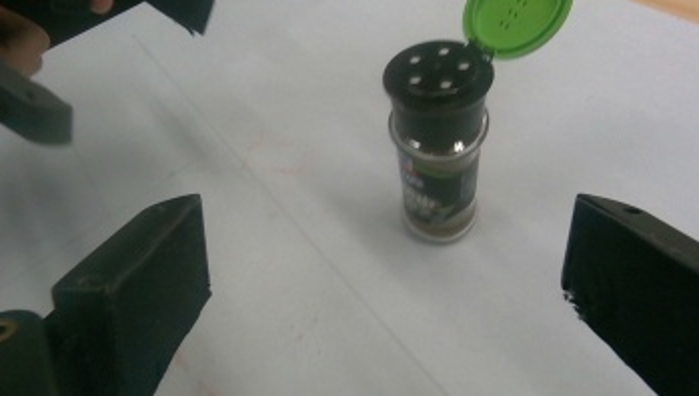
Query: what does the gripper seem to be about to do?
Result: probably pick up the shaker jar
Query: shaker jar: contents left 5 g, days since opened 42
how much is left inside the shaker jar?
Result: 5 g
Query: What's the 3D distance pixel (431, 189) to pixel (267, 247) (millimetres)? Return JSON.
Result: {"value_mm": 108}
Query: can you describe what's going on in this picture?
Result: a small clear jar with a black shaker top and a flipped-open green cap stands on a white surface. two dark gripper fingers reach in from the left and right edges. at the top left there's another dark piece of equipment and what looks like part of a hand.
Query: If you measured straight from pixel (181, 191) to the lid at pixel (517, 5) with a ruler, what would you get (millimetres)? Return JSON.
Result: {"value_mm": 229}
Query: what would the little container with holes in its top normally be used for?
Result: sprinkling seasoning on food
